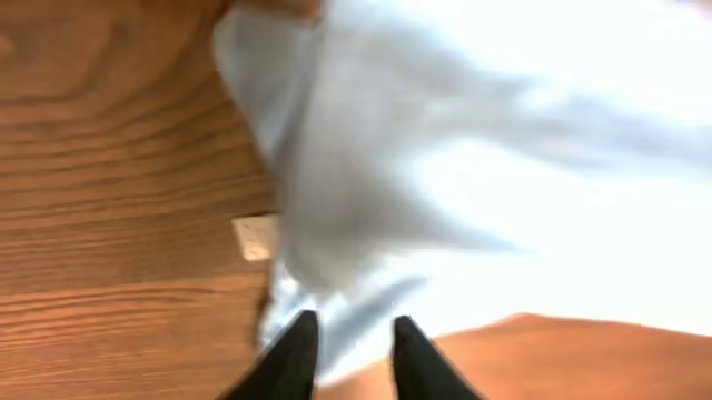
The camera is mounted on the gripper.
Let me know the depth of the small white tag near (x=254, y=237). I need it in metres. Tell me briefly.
The small white tag near (x=254, y=237) is at a depth of 0.178 metres.
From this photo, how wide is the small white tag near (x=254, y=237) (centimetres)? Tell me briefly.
The small white tag near (x=254, y=237) measures 2.1 centimetres across.
